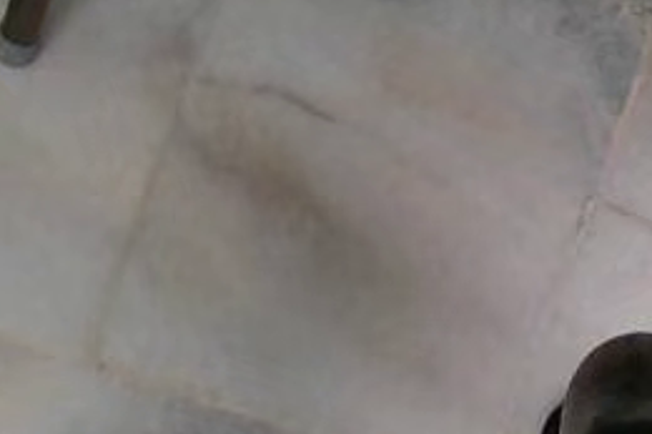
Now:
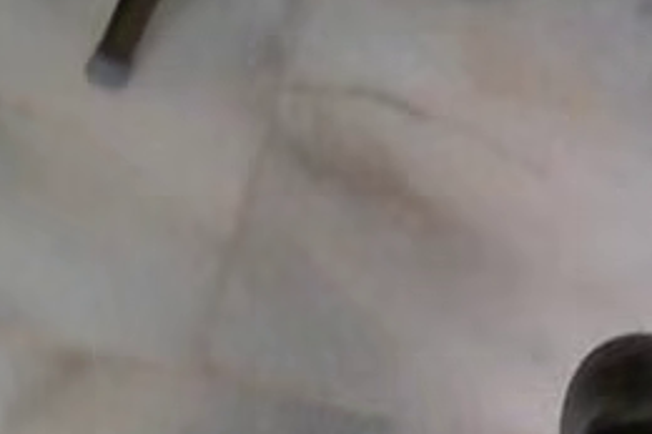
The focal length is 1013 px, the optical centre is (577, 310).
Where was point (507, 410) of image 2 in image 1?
[391, 428]
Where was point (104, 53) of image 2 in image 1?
[6, 32]
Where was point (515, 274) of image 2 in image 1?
[409, 292]
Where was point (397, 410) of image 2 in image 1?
[282, 419]
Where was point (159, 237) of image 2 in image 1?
[57, 224]
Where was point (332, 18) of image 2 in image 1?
[243, 10]
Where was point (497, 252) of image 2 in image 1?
[393, 267]
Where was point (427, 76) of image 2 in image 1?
[336, 79]
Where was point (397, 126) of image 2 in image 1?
[302, 129]
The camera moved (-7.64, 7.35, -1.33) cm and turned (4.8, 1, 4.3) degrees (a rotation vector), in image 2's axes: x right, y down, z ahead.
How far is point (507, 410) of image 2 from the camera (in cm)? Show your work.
Same point in image 1: (391, 428)
Lens distortion: small
Without the rotation = (391, 428) rotated by (-4.8, -1, -4.3) degrees = (383, 530)
Parallax in x = 383 − 507 = -124 px
Pixels from centre = 383 − 577 = -194 px
Depth = (focal length × move right − pixels from centre × move ahead) / parallax = (1013 × (-7.64) − (-194) × (-1.33)) / (-124) = (-7739.32 − 258.02) / (-124) = -7997.34 / (-124) = 64.5 cm
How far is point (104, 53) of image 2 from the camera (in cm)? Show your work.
Same point in image 1: (6, 32)
Lens distortion: small
Without the rotation = (6, 32) rotated by (-4.8, -1, -4.3) degrees = (-23, 163)
Parallax in x = -23 − 104 = -127 px
Pixels from centre = -23 − 577 = -600 px
Depth = (focal length × move right − pixels from centre × move ahead) / parallax = (1013 × (-7.64) − (-600) × (-1.33)) / (-127) = (-7739.32 − 798) / (-127) = -8537.32 / (-127) = 67.2 cm
